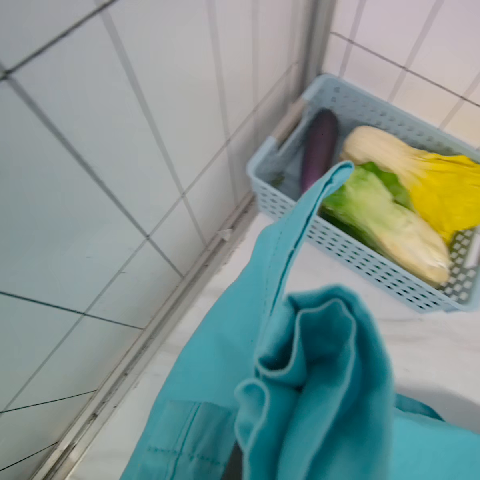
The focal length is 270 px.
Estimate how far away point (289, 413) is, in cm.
7.5
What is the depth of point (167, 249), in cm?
32.5
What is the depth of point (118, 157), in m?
0.200
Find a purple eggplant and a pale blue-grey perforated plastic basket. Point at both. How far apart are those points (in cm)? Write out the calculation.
Purple eggplant: pixel (323, 129), depth ≈ 40.5 cm
Pale blue-grey perforated plastic basket: pixel (275, 162), depth ≈ 38.0 cm
Offset across the image ≈ 9.0 cm
Depth offset = 40.5 − 38.0 = 2.5 cm
Total distance = √(offset across the image² + depth offset²) = √(9.0² + 2.5²) = 9.3 cm
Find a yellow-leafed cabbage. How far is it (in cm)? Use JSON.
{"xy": [453, 187], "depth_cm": 32.0}
